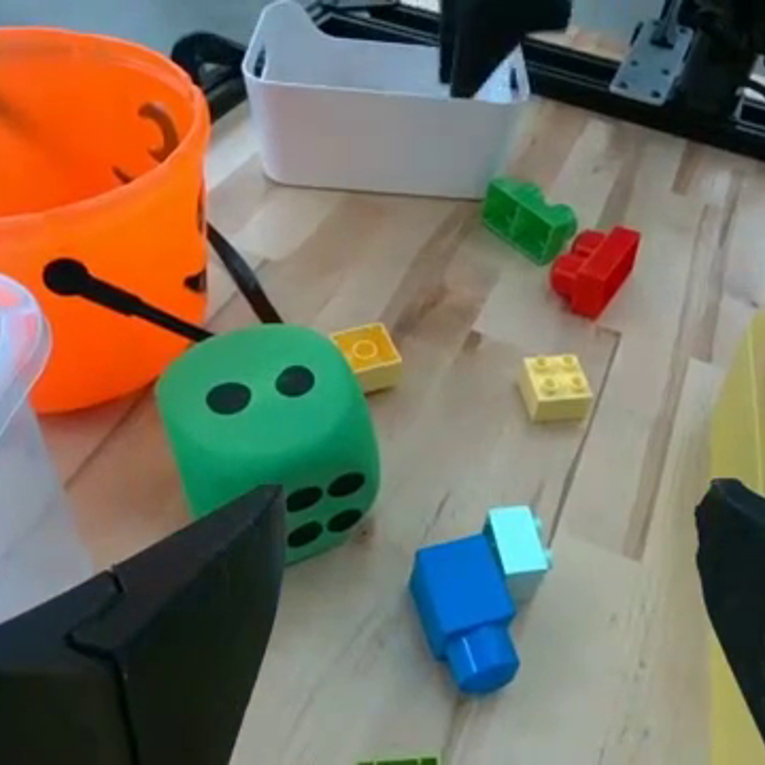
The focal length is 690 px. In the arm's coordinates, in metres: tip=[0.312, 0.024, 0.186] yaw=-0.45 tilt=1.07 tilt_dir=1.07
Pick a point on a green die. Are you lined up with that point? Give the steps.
Green die: pixel (270, 443)
Spot straight below the gripper: below the picture
Error right in the picture ~ -0.058 m
Error up in the picture ~ 0.100 m
Picture right, in the arm's axes = (cos(yaw), sin(yaw)) = (cos(-0.45), sin(-0.45)) = (0.900, -0.435)
Picture up, in the arm's axes = (-sin(yaw), cos(yaw)) = (0.435, 0.900)
Move = error right * picture right + error up * picture up = -0.058 * (0.900, -0.435) + 0.100 * (0.435, 0.900) = (-0.009, 0.115) m
Target = tip + move = (0.312, 0.024) + (-0.009, 0.115) = (0.303, 0.139) m
Distance to move = sqrt((-0.009)**2 + 0.115**2) = 0.115 m
Lined up (within 0.02 m)? 0.115 >= 0.02, so no
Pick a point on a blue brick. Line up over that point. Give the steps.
Blue brick: pixel (468, 600)
Spot straight below the gripper: below the picture
Error right in the picture ~ 0.024 m
Error up in the picture ~ 0.063 m
Picture right, in the arm's axes = (cos(yaw), sin(yaw)) = (cos(-0.45), sin(-0.45)) = (0.900, -0.435)
Picture up, in the arm's axes = (-sin(yaw), cos(yaw)) = (0.435, 0.900)
Move = error right * picture right + error up * picture up = 0.024 * (0.900, -0.435) + 0.063 * (0.435, 0.900) = (0.049, 0.046) m
Target = tip + move = (0.312, 0.024) + (0.049, 0.046) = (0.361, 0.070) m
Distance to move = sqrt(0.049**2 + 0.046**2) = 0.067 m
Lined up already (within 0.02 m)? 0.067 >= 0.02, so no
